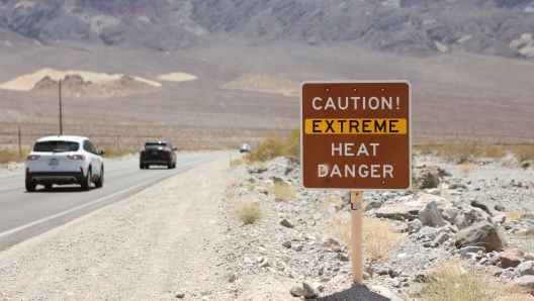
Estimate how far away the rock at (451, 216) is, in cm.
1121.1
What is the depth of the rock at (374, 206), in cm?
1373.4
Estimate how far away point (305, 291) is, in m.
6.54
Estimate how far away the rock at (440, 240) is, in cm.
911.7
